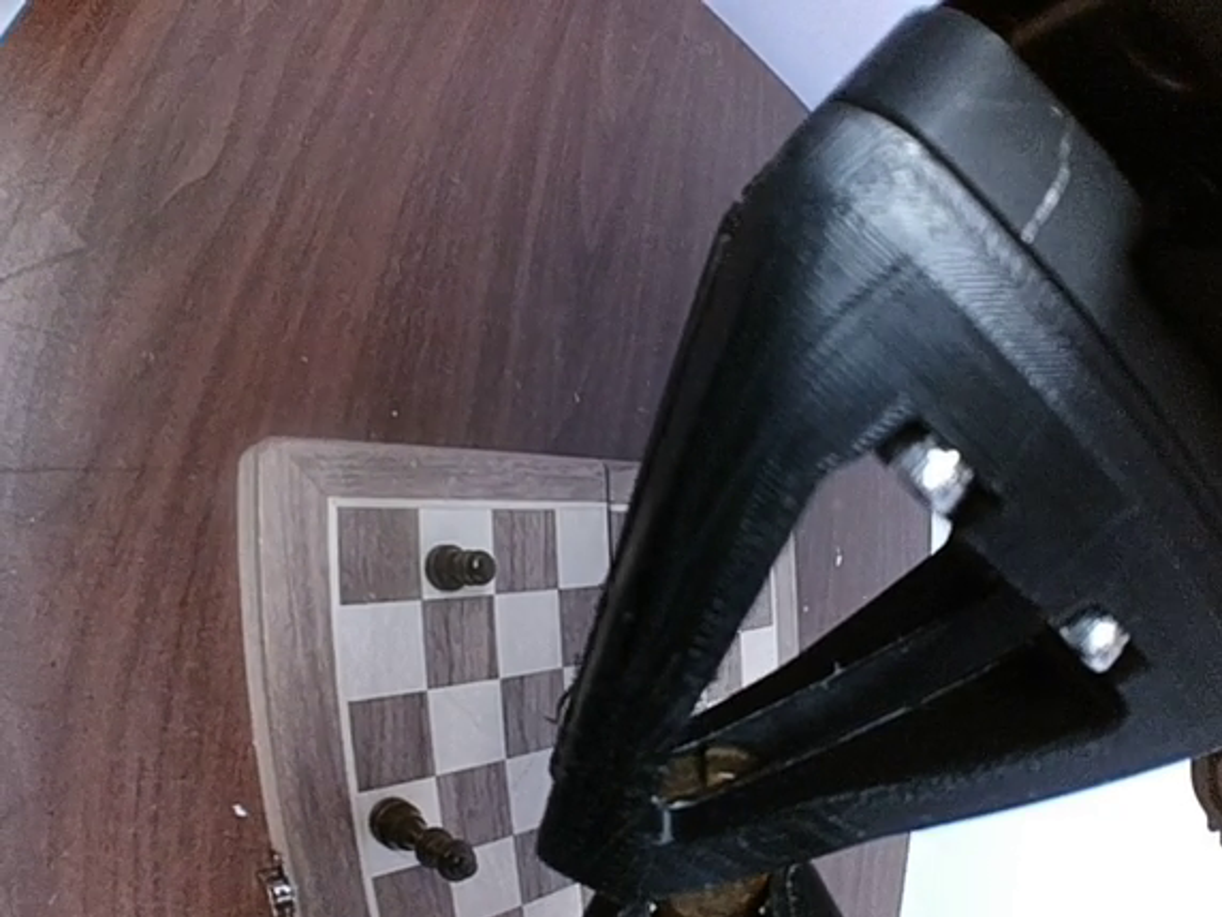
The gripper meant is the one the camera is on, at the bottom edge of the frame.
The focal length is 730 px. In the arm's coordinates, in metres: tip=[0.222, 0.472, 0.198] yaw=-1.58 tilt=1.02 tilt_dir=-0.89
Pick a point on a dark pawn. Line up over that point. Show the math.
Dark pawn: at (458, 567)
Where the gripper would land: (706, 894)
Gap right in the picture ≈ 0.047 m (as if seen from straight overhead; perspective puts the point's pixel left of the landing spot)
Gap up in the picture ≈ 0.056 m
Picture right, in the arm's axes = (cos(yaw), sin(yaw)) = (cos(-1.58), sin(-1.58)) = (-0.009, -1.000)
Picture up, in the arm's axes = (-sin(yaw), cos(yaw)) = (1.000, -0.009)
Move = gap right * picture right + gap up * picture up = 0.047 * (-0.009, -1.000) + 0.056 * (1.000, -0.009) = (0.056, -0.048) m
New position = tip + move = (0.222, 0.472) + (0.056, -0.048) = (0.278, 0.424) m
Distance to move = sqrt(0.056^2 + (-0.048)^2) = 0.074 m
Lined up before moving (within 0.02 m)? 0.074 >= 0.02, so no
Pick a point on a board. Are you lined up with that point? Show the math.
Board: at (415, 693)
Where the gripper would land: (706, 894)
Gap right in the picture ≈ 0.042 m (as if seen from straight overhead; perspective puts the point's pixel left of the landing spot)
Gap up in the picture ≈ 0.015 m
Picture right, in the arm's axes = (cos(yaw), sin(yaw)) = (cos(-1.58), sin(-1.58)) = (-0.009, -1.000)
Picture up, in the arm's axes = (-sin(yaw), cos(yaw)) = (1.000, -0.009)
Move = gap right * picture right + gap up * picture up = 0.042 * (-0.009, -1.000) + 0.015 * (1.000, -0.009) = (0.015, -0.042) m
New position = tip + move = (0.222, 0.472) + (0.015, -0.042) = (0.237, 0.430) m
Distance to move = sqrt(0.015^2 + (-0.042)^2) = 0.045 m
Lined up (within 0.02 m)? 0.045 >= 0.02, so no
